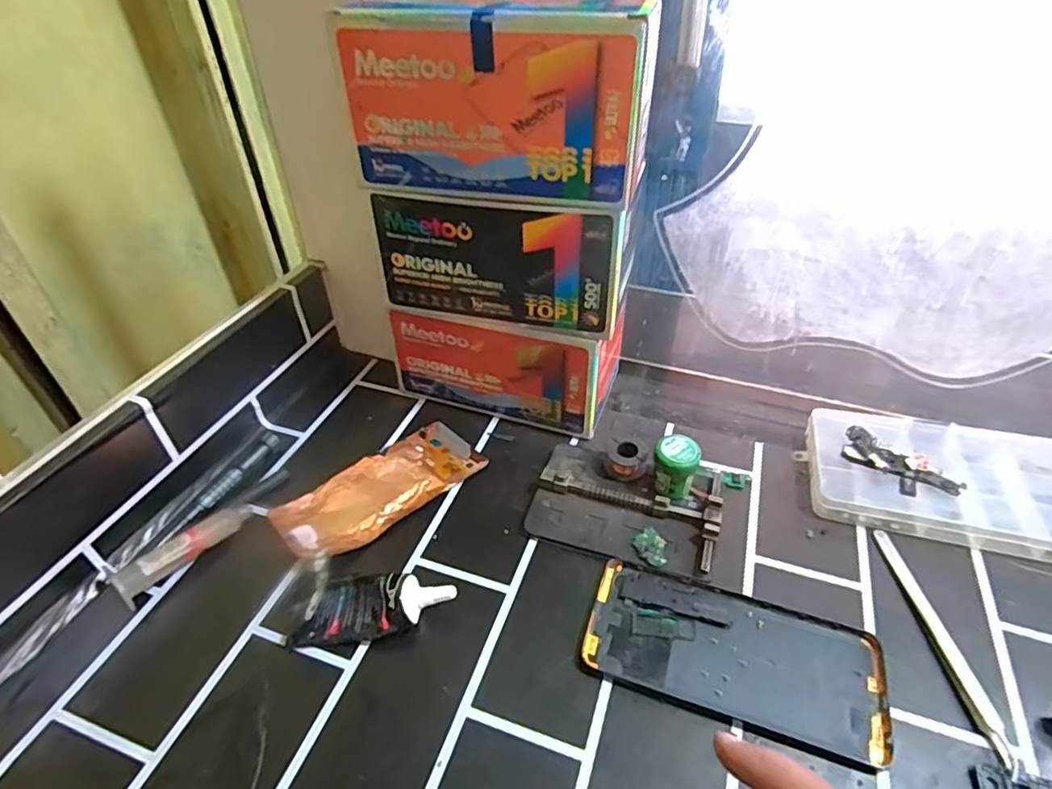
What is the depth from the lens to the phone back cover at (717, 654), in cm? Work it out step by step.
Opposite edges: (589, 614), (891, 715)
Actual size parallel to the image plane ≈ 18.5 cm
Apparent size = √((891 - 589)² + (715 - 614)²) = 318 px
Focal length ≈ 580 px
Depth = focal length × actual size / apparent size = 580 × 18.5 / 318 = 33.7 cm
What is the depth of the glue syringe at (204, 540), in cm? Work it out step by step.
Opposite edges: (119, 595), (284, 469)
Actual size parallel to the image plane ≈ 14.2 cm
Apparent size = √((284 - 119)² + (595 - 469)²) = 208 px
Depth = focal length × actual size / apparent size = 580 × 14.2 / 208 = 39.6 cm
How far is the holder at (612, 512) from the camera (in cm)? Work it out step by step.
Opposite edges: (535, 489), (720, 529)
Actual size parallel to the image plane ≈ 13.4 cm
Apparent size = √((720 - 535)² + (529 - 489)²) = 189 px
Depth = focal length × actual size / apparent size = 580 × 13.4 / 189 = 41.1 cm
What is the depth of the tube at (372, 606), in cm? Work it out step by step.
Opposite edges: (301, 617), (457, 596)
Actual size parallel to the image plane ≈ 9.6 cm
Apparent size = √((457 - 301)² + (617 - 596)²) = 157 px
Depth = focal length × actual size / apparent size = 580 × 9.6 / 157 = 35.5 cm
